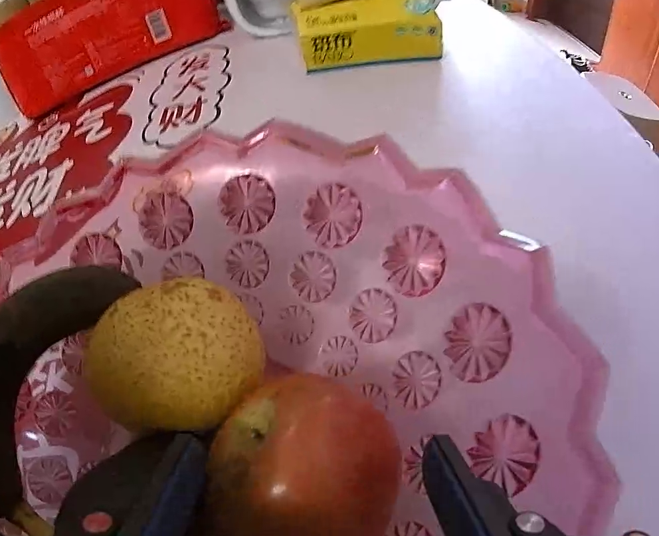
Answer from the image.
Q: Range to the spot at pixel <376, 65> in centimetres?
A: It's about 35.3 centimeters away.
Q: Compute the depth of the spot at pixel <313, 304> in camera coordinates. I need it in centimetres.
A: The depth is 18.6 centimeters.
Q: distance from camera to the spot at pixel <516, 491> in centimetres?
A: Around 10.3 centimeters.
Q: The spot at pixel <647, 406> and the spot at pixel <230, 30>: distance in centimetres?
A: That's roughly 57.1 centimeters.
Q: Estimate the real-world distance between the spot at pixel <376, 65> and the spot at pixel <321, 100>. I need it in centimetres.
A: Close to 8.1 centimeters.
